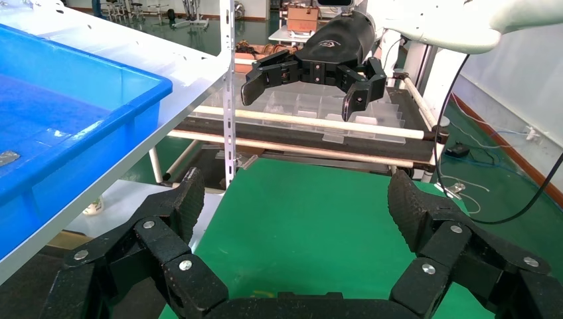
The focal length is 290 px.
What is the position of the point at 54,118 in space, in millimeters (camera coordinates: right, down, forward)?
(-289, -56, 362)

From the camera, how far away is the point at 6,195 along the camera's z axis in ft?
0.628

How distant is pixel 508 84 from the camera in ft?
9.261

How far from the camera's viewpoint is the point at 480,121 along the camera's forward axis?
3.123 m

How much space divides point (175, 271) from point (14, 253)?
0.207 m

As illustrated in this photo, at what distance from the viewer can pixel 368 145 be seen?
0.995 meters

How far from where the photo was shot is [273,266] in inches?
21.03

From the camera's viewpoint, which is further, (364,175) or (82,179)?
(364,175)

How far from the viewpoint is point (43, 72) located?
407 mm

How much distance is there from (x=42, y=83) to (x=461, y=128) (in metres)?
3.583

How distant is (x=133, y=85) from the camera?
37.8 centimetres

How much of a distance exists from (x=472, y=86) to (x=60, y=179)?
405.1 centimetres

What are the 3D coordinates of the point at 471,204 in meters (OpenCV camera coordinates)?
(1.377, 0.300, 2.084)

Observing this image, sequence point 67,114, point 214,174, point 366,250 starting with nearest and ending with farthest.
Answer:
point 67,114
point 366,250
point 214,174

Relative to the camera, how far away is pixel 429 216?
117 millimetres

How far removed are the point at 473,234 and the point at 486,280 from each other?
1.6cm

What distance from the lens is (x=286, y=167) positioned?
80.2cm

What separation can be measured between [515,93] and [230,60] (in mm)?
3153

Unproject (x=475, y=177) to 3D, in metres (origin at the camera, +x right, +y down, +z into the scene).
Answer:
(1.605, 0.117, 2.387)

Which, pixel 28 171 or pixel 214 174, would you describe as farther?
pixel 214 174

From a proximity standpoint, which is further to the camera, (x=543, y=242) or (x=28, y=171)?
(x=543, y=242)

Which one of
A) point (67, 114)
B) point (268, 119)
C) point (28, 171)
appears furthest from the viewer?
point (268, 119)

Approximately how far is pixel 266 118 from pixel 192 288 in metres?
0.946
